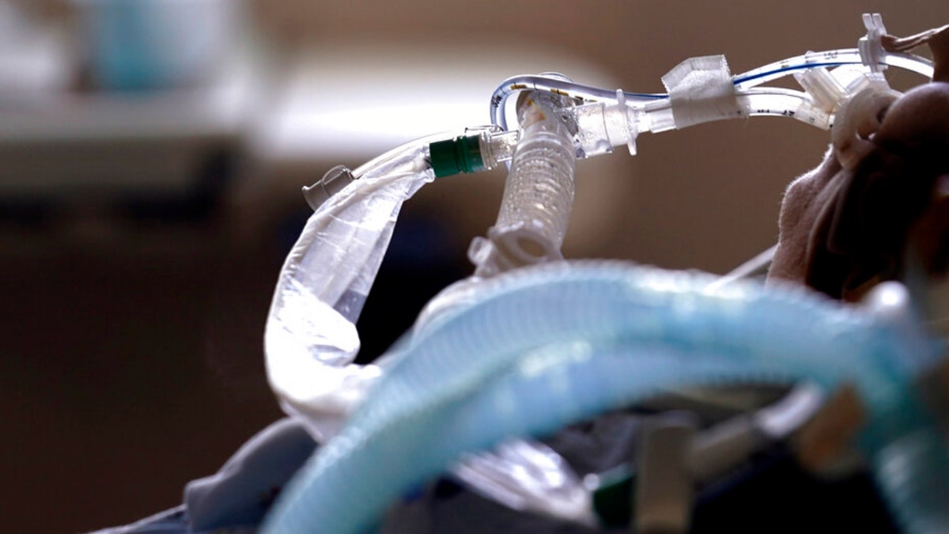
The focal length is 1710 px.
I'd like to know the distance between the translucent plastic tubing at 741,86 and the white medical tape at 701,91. approximately 0.016 m
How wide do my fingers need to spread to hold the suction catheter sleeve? approximately 0.029 m
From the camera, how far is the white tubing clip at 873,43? approximately 0.584 m
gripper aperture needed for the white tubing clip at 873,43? approximately 0.008 m
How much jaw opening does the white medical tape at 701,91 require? approximately 0.024 m
